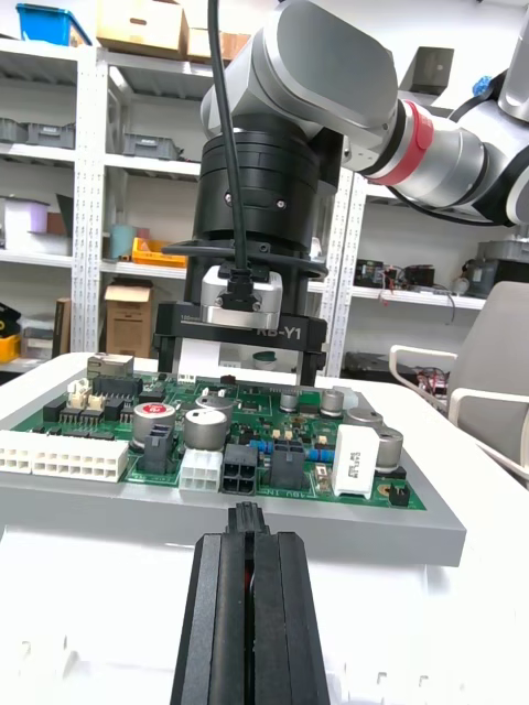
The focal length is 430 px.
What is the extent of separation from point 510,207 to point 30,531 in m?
0.470

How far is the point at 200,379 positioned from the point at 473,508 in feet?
1.122

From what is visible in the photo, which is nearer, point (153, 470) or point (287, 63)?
point (153, 470)

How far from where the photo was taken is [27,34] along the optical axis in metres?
2.162

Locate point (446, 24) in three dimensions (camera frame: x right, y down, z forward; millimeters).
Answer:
(1153, -2025, 2647)

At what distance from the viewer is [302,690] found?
2.86 inches

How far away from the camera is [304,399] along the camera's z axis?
0.296 metres

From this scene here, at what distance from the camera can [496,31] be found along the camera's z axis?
266.6 cm

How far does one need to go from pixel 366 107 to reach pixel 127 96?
2794 mm

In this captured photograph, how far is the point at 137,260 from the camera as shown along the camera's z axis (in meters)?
2.423

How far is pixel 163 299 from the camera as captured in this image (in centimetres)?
267.0

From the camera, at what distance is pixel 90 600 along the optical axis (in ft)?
0.539

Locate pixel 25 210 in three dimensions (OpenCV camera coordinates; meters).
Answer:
(-1.301, -0.777, 2.374)

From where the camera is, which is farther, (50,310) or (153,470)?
(50,310)

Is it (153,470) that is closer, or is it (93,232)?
(153,470)

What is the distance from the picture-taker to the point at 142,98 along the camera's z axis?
2.667 metres

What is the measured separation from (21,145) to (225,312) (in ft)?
8.377
